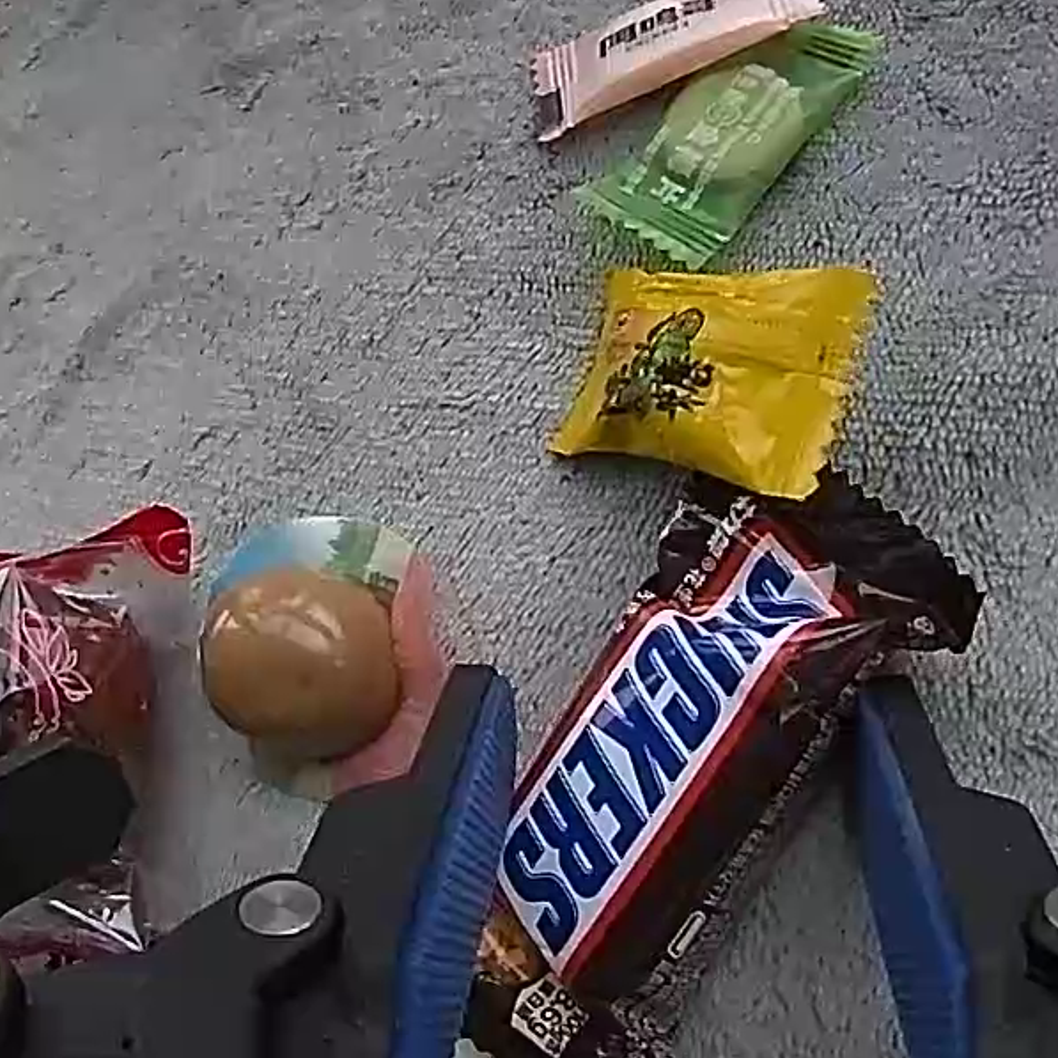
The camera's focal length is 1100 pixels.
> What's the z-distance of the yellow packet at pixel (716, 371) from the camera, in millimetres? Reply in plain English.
The range from the camera to the yellow packet at pixel (716, 371) is 129 millimetres.
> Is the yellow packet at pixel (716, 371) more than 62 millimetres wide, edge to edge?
no
